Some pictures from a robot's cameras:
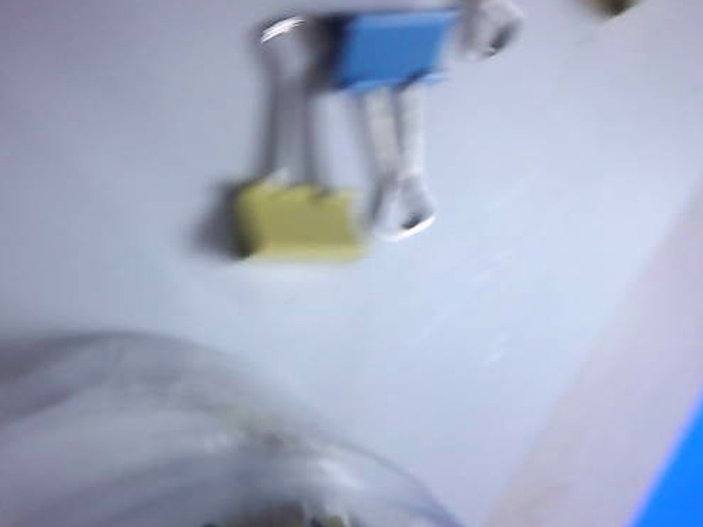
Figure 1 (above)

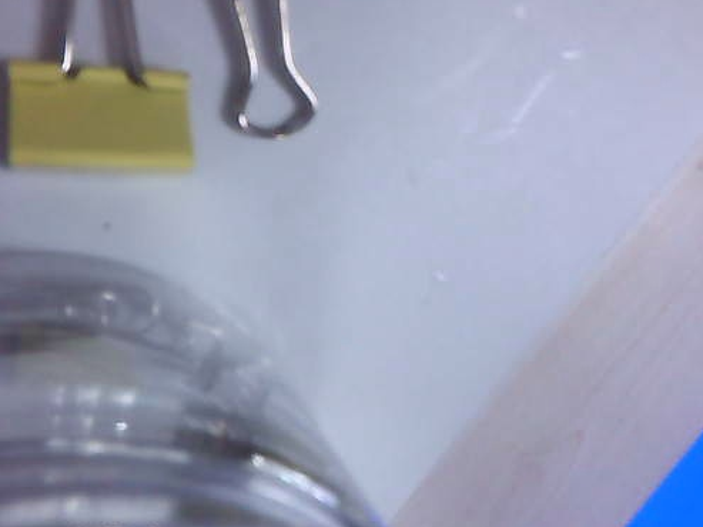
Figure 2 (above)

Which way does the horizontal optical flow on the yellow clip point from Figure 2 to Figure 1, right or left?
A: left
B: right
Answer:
B
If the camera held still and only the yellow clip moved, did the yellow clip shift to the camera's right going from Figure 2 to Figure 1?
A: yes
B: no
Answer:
A
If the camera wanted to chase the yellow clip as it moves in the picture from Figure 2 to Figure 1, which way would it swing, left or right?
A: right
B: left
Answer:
A
